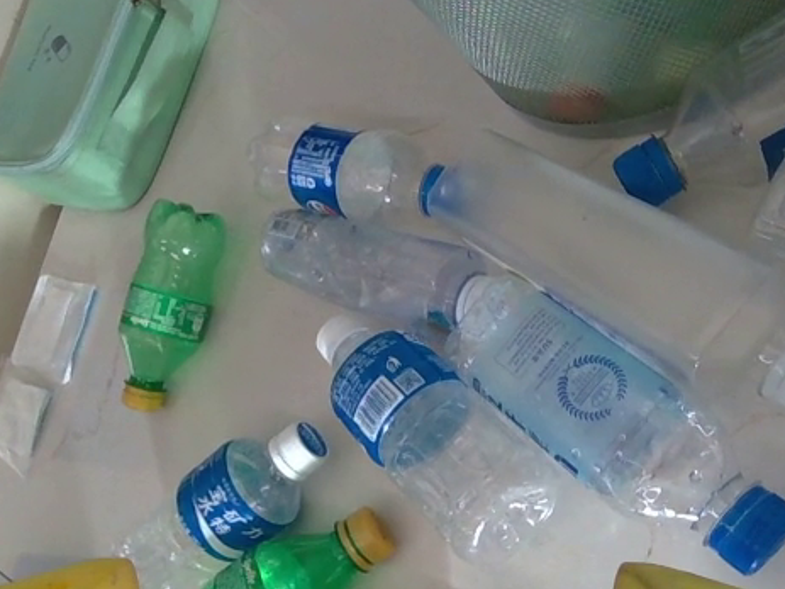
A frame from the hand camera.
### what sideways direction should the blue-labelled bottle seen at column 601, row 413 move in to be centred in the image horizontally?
left

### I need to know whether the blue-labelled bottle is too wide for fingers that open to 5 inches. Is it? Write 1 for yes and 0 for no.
0

